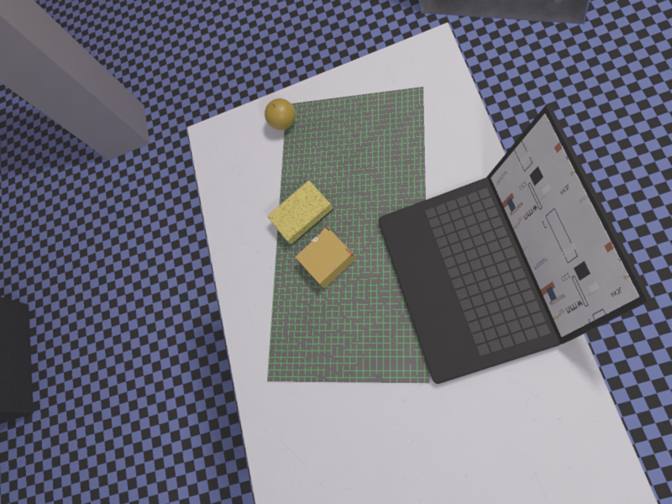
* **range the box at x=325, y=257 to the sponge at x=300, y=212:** 0.10 meters
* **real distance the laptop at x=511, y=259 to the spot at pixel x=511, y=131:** 1.24 meters
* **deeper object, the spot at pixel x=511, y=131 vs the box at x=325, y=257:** the spot at pixel x=511, y=131
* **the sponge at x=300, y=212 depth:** 1.00 meters
